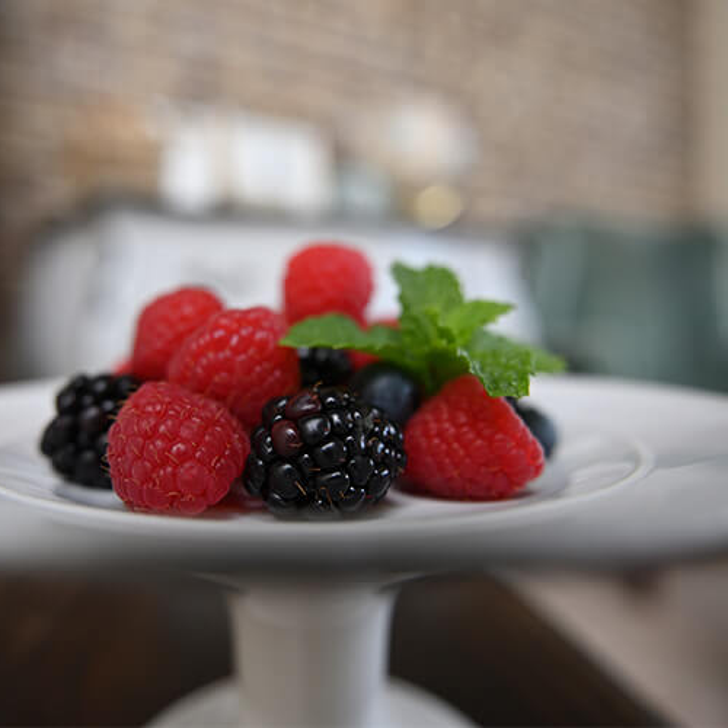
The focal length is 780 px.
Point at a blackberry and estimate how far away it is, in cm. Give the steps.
Pixel: (322, 453)
Endpoints: (248, 462), (404, 446)
Span in pixels = sqrt((404 - 248)^2 + (462 - 446)^2) = 157 px
Actual span ≈ 2.4 cm
Depth = focal length * actual span / span in pixels = 780 * 2.4 / 157 = 11.9 cm
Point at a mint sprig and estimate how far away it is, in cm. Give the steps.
Pixel: (436, 337)
Endpoints: (299, 322), (561, 360)
Span in pixels = sqrt((561 - 299)^2 + (360 - 322)^2) = 265 px
Actual span ≈ 4.8 cm
Depth = focal length * actual span / span in pixels = 780 * 4.8 / 265 = 14.1 cm
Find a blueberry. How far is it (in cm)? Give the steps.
Pixel: (388, 390)
Endpoints: (358, 372), (417, 408)
Span in pixels = sqrt((417 - 358)^2 + (408 - 372)^2) = 69 px
Actual span ≈ 1.3 cm
Depth = focal length * actual span / span in pixels = 780 * 1.3 / 69 = 14.7 cm
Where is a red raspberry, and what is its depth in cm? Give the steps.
Pixel: (173, 450)
Endpoints: (107, 446), (246, 453)
Span in pixels = sqrt((246 - 107)^2 + (453 - 446)^2) = 139 px
Actual span ≈ 2.2 cm
Depth = focal length * actual span / span in pixels = 780 * 2.2 / 139 = 12.3 cm
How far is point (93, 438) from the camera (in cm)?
13.8
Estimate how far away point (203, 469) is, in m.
0.119
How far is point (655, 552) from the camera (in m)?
0.082
